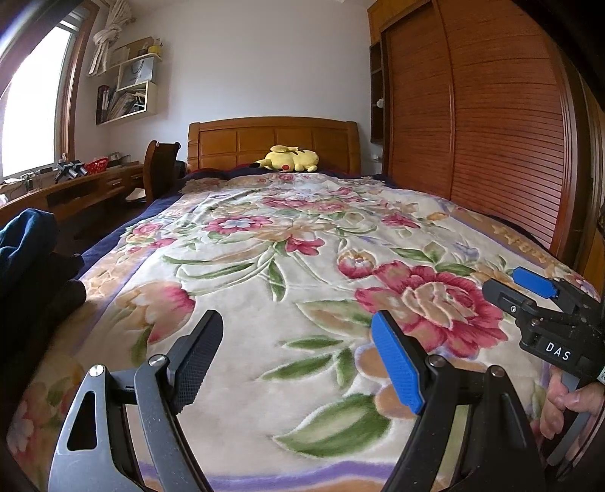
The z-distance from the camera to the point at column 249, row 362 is 226 mm.
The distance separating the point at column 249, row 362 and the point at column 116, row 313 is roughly 233 mm.
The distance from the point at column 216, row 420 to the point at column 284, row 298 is 205 mm.
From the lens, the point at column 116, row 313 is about 273 mm away.
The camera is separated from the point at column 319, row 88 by 1580 mm.
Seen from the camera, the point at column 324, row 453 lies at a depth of 133 mm.
